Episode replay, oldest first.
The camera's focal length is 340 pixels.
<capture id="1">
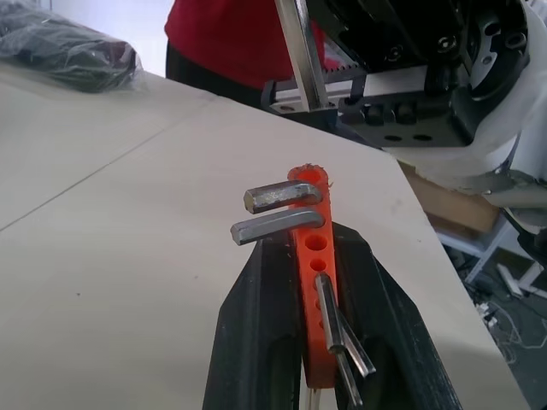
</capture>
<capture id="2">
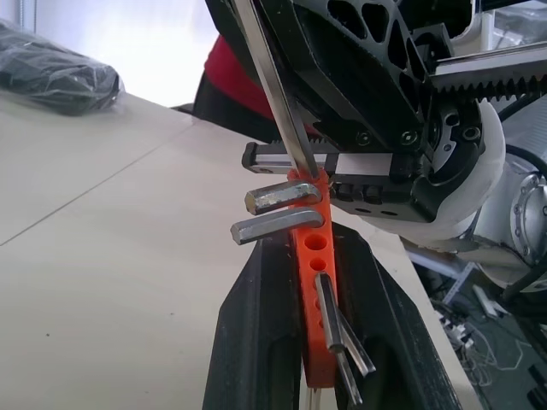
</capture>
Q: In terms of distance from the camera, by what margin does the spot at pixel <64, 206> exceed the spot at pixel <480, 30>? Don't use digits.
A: Eighteen centimetres
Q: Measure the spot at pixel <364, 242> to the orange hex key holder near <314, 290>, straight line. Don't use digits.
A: Two centimetres
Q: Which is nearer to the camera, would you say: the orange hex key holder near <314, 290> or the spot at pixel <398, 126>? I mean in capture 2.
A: The orange hex key holder near <314, 290>
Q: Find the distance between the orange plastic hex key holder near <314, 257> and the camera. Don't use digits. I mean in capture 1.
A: Seven centimetres
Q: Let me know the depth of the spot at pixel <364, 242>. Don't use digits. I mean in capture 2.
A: Eight centimetres
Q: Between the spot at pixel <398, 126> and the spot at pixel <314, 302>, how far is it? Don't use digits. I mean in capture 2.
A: Five centimetres
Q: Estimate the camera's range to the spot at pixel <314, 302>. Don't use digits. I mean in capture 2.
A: Six centimetres
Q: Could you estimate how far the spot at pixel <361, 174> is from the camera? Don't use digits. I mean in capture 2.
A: Eleven centimetres
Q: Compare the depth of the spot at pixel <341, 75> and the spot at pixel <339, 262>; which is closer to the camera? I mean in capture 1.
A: The spot at pixel <339, 262>
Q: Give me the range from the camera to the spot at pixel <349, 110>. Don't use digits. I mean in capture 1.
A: Twelve centimetres
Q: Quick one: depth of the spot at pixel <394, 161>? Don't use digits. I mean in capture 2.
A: Ten centimetres
